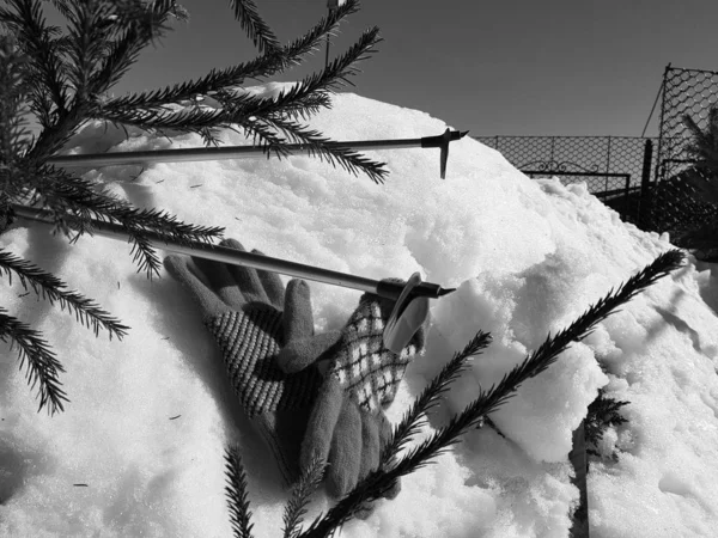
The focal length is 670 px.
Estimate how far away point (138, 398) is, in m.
0.669
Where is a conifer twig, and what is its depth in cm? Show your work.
Position in the image: (432, 396)
Endpoints: (382, 464), (484, 332)
Span in the image = √((484 − 382)² + (464 − 332)²) = 167 px
Physical span ≈ 12.0 cm
Distance from the camera = focal length × physical span / span in the image = 670 × 12.0 / 167 = 48.1 cm
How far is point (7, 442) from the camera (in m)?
0.625
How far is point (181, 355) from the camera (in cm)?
72.2
